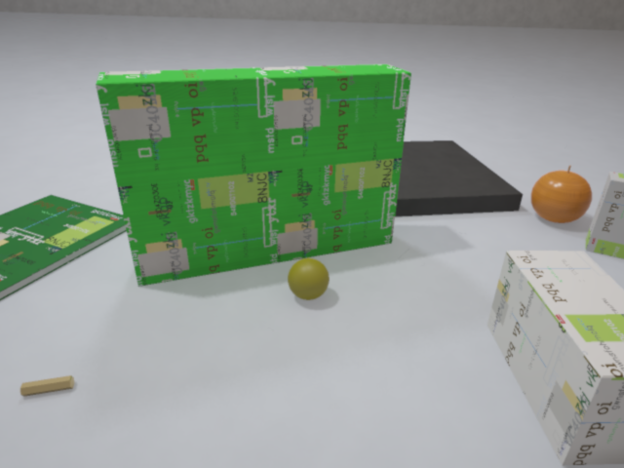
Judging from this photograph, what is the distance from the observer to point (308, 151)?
0.44 metres

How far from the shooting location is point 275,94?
40.5cm

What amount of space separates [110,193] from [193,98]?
321mm

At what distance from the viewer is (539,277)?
0.33 m

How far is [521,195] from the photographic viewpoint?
60.1 centimetres

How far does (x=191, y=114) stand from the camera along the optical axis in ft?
1.28

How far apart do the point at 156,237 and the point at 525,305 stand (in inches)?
12.83

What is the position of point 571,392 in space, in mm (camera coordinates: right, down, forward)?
(161, 98, 275)

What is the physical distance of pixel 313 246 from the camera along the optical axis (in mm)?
496

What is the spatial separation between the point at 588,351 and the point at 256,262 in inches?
12.38

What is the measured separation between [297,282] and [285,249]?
79mm

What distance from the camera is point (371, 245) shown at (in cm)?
52.2

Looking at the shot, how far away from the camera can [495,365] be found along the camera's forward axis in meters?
0.36

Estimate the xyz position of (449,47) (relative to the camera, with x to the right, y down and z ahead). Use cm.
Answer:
(70.2, -95.1, 228.0)

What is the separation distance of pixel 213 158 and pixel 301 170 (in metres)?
0.09

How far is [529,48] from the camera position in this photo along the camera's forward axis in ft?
7.67

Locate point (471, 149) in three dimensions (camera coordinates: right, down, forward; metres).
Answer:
(0.301, -0.159, 0.844)
